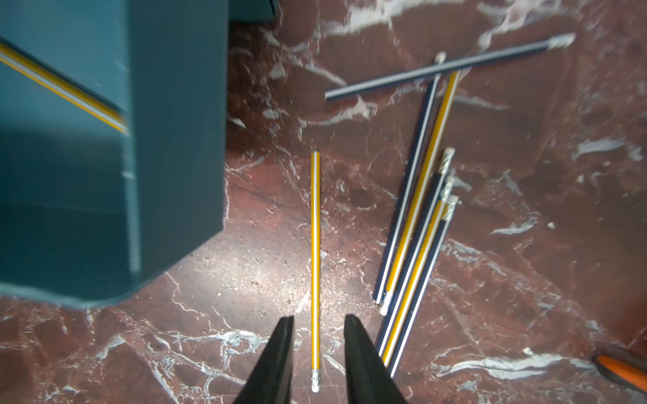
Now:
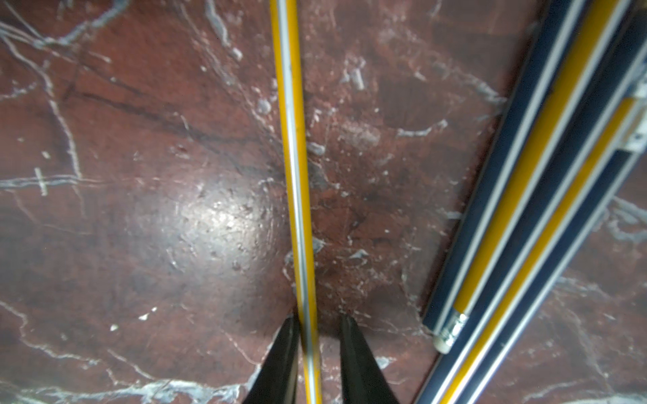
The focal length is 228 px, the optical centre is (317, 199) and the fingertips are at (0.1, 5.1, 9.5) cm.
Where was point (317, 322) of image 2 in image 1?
[320, 296]
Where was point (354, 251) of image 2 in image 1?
[339, 259]
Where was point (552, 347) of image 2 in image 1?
[443, 321]
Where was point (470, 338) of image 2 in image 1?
[395, 308]
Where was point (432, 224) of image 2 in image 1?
[374, 247]
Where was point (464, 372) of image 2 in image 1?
[395, 329]
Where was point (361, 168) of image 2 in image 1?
[342, 221]
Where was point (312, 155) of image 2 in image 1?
[323, 215]
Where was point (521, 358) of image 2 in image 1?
[427, 326]
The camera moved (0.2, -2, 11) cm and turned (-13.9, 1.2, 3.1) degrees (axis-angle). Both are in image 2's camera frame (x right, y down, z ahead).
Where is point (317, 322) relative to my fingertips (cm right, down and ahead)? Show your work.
Match in image 1: (320, 296)
Lens distortion: small
With the camera's turn undone = (320, 296) rotated by (13.9, -1.2, -3.1) degrees = (319, 236)
Disparity in y = 236 − 322 = -86 px
Pixels from centre = 236 − 199 = 37 px
Depth = (focal length × move down − pixels from centre × move ahead) ÷ disparity = (228 × (-2) − 37 × 11) ÷ (-86) = (-456 − 407) ÷ (-86) = -863 ÷ (-86) = 10.0 cm
Right of the camera ≈ 0.0 cm
Down from the camera ≈ 5.1 cm
Offset = (right, down, depth) − fingertips = (0.0, 5.1, 10.0) − (0.1, 5.1, 9.5) = (-0.1, 0.0, 0.5) cm
Between the fingers? yes
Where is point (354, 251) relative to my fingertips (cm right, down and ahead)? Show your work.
Match in image 1: (339, 259)
Lens distortion: small
With the camera's turn undone = (339, 259) rotated by (13.9, -1.2, -3.1) degrees = (335, 201)
Disparity in y = 201 − 251 = -50 px
Pixels from centre = 201 − 199 = 2 px
Depth = (focal length × move down − pixels from centre × move ahead) ÷ disparity = (228 × (-2) − 2 × 11) ÷ (-50) = (-456 − 22) ÷ (-50) = -478 ÷ (-50) = 9.6 cm
Right of the camera = (x − centre x) × depth ÷ focal length = (354 − 317) × 9.6 ÷ 228 = 1.6 cm
Down from the camera = (y − centre y) × depth ÷ focal length = (251 − 199) × 9.6 ÷ 228 = 2.2 cm
Offset = (right, down, depth) − fingertips = (1.6, 2.2, 9.6) − (0.1, 5.1, 9.5) = (1.5, -2.9, 0.1) cm
Between the fingers? no
